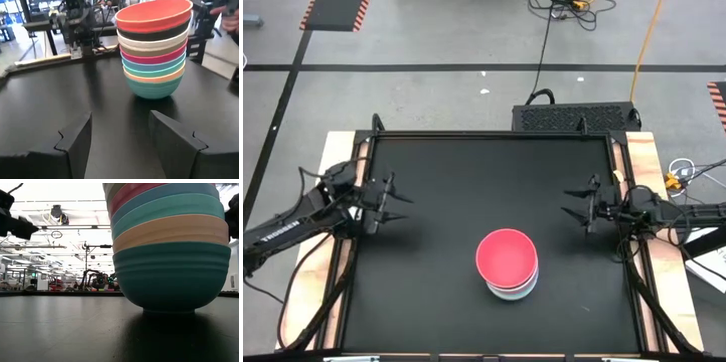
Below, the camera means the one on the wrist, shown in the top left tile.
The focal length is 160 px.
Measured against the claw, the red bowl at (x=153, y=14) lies right.
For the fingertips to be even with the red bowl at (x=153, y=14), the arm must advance 32.2 centimetres.
